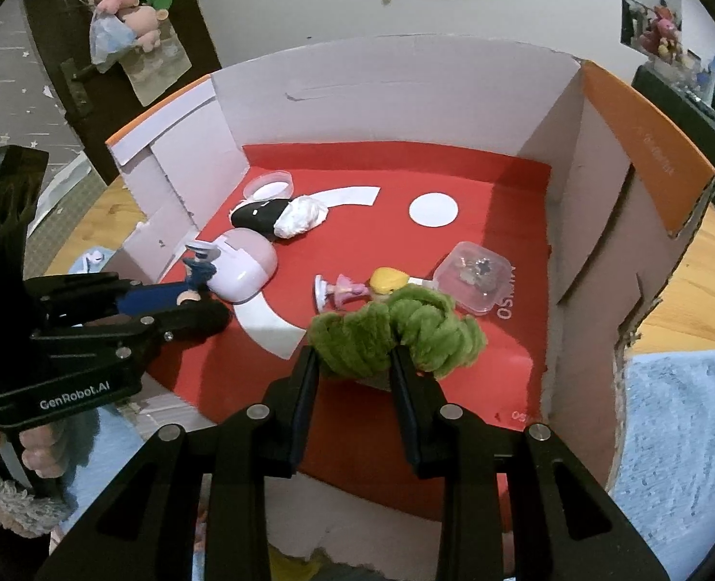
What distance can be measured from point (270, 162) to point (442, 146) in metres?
0.15

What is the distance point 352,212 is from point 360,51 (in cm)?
11.3

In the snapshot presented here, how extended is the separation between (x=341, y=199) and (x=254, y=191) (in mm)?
78

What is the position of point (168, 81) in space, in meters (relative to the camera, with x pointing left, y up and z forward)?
(0.817, 0.893, 0.848)

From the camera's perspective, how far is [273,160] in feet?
0.79

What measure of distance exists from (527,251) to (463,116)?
9.3cm

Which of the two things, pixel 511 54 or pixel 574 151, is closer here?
pixel 511 54

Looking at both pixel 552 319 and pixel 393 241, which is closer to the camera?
pixel 552 319

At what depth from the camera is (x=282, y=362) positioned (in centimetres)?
14.4

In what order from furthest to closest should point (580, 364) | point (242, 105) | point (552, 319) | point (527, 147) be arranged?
1. point (242, 105)
2. point (527, 147)
3. point (552, 319)
4. point (580, 364)

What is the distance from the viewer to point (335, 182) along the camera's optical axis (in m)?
0.22

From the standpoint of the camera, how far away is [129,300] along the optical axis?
5.25 inches

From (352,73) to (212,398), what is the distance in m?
0.21

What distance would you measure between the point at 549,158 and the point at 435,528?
21.0 centimetres

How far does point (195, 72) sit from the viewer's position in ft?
3.15

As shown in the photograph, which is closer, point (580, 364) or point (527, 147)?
point (580, 364)

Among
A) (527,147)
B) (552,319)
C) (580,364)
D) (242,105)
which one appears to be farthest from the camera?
(242,105)

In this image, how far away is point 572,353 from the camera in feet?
0.35

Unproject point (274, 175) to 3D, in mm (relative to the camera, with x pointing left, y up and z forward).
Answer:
(70, 96, 231)

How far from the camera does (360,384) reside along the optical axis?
13.0 centimetres

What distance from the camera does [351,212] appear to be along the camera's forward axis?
20.0cm

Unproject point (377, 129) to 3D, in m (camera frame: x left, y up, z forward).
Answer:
(-0.015, 0.114, 0.189)

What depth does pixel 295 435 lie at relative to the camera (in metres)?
0.07
